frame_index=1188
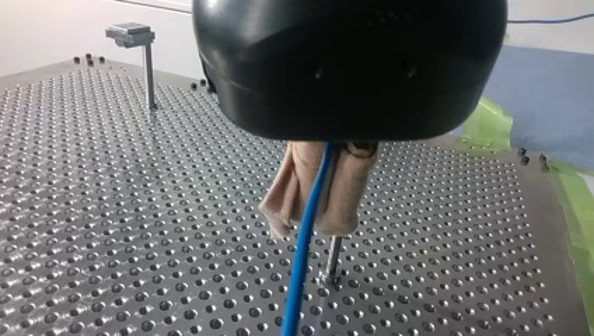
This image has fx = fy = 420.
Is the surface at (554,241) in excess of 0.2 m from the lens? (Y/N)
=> Y.
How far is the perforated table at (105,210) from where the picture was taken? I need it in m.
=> 0.392 m.
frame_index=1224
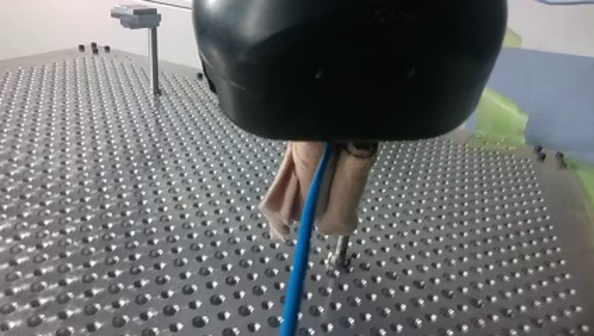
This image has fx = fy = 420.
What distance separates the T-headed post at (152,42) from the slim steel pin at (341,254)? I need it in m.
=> 0.420 m.
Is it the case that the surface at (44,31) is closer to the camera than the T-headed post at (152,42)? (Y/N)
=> N.
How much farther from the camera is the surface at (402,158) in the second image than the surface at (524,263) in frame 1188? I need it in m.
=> 0.120 m.
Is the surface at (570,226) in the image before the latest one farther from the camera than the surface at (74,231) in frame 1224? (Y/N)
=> Y.
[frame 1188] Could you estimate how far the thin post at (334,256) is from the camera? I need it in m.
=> 0.331 m.
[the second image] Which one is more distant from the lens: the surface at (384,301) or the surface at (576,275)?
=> The surface at (576,275).
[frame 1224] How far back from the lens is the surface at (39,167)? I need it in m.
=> 0.384 m.
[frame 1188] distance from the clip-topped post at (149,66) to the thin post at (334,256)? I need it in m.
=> 0.416 m.
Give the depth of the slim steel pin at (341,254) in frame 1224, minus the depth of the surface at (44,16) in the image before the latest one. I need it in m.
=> -0.931 m.
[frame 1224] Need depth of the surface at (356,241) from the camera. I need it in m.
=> 0.345 m.
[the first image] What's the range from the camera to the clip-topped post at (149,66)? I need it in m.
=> 0.594 m.
